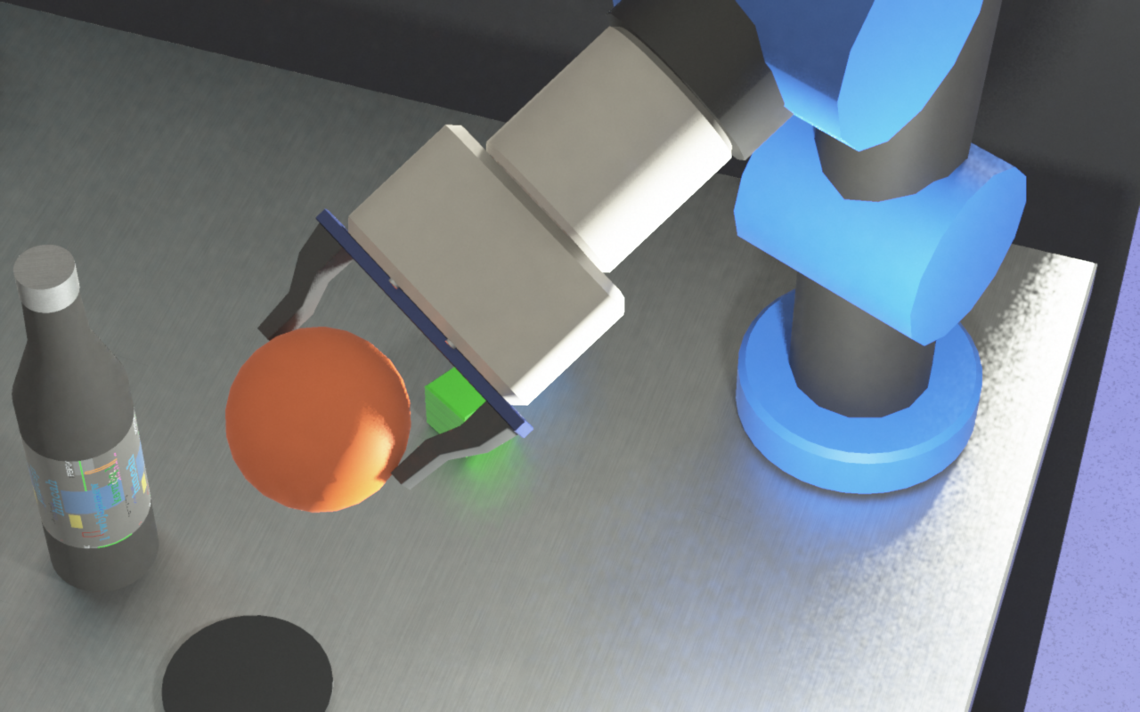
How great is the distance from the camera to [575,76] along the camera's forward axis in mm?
1089

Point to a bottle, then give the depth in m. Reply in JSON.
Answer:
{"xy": [79, 433], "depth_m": 1.403}

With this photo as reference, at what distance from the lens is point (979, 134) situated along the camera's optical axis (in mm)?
1867

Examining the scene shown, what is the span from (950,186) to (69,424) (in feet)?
1.524

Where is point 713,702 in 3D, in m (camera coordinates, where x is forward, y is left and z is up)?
(1.459, -0.076, -0.184)

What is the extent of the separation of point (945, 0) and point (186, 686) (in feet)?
1.967

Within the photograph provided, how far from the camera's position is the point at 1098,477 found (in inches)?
99.78

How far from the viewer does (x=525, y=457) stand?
1567 millimetres

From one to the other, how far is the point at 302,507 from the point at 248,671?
39.6cm

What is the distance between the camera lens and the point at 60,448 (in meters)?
1.410

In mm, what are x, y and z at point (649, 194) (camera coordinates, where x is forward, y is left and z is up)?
(1084, -31, 64)

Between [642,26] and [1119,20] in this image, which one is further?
[1119,20]

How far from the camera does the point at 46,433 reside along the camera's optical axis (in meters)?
1.403

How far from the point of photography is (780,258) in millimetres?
1471

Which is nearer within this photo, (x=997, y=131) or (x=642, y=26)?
(x=642, y=26)

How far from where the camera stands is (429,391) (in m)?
1.555

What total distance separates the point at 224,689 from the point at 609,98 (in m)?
0.513

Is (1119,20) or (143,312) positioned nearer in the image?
(143,312)
